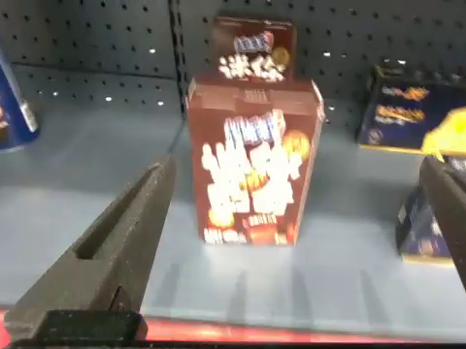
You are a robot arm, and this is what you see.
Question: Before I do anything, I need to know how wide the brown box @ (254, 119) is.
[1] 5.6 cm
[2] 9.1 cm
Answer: 2

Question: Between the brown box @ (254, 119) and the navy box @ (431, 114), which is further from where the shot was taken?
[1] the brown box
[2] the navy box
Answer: 2

